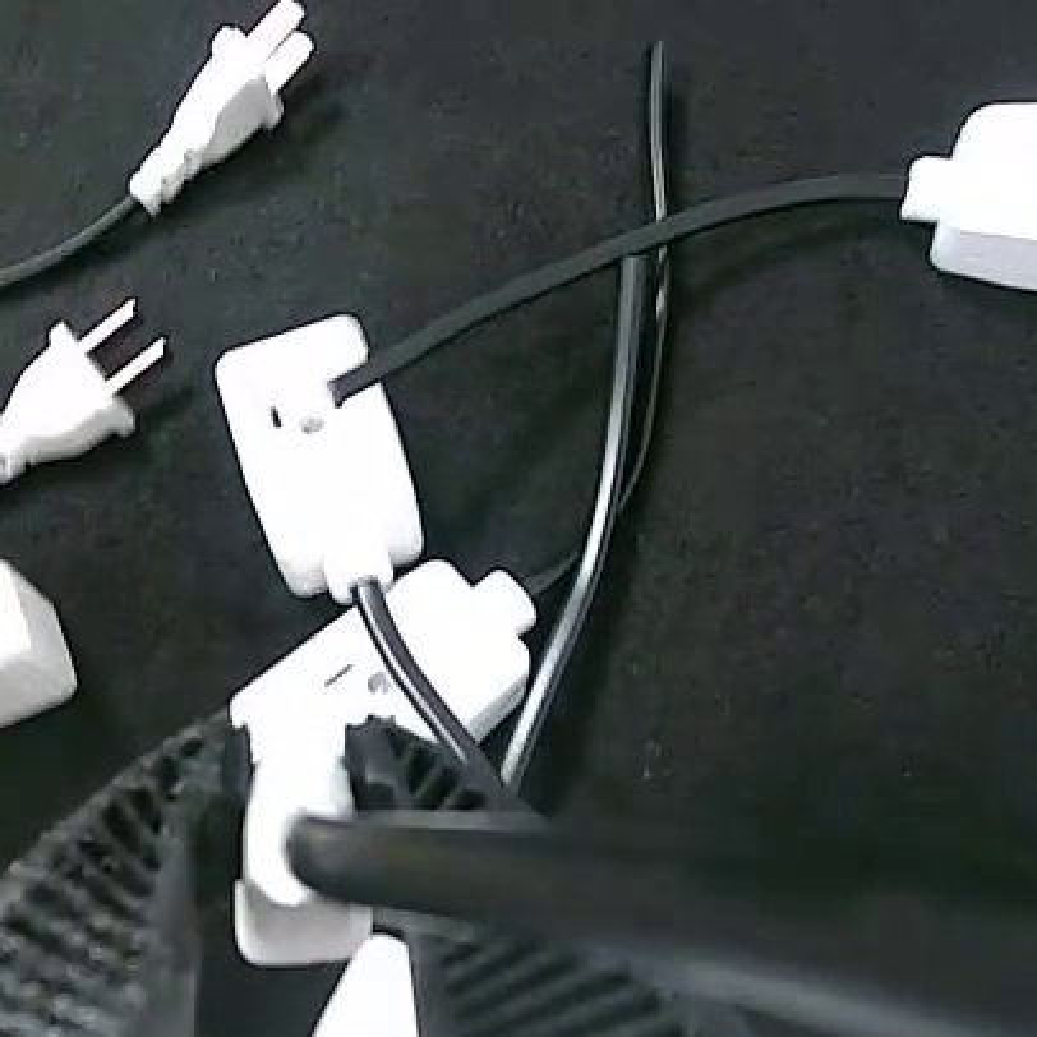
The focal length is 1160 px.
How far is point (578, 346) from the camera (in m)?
0.239
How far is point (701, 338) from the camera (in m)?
0.235
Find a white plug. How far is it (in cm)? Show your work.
Position in the image: (231, 100)
Opposite edges: (190, 87), (260, 129)
Apparent span = √((260 − 190)² + (129 − 87)²) = 82 px
True span ≈ 1.7 cm
Distance = focal length × true span ÷ apparent span = 1160 × 1.7 ÷ 82 = 24.0 cm
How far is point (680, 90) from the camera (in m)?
0.255
